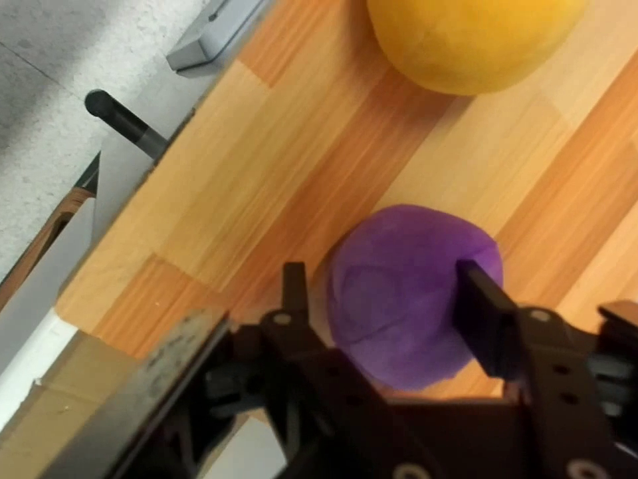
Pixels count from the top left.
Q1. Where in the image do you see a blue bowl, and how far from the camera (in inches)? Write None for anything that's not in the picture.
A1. None

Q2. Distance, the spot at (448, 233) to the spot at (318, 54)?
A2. 3.0 inches

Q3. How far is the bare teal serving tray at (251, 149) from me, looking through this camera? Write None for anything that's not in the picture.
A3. None

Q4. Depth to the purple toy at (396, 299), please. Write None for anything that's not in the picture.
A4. 6.4 inches

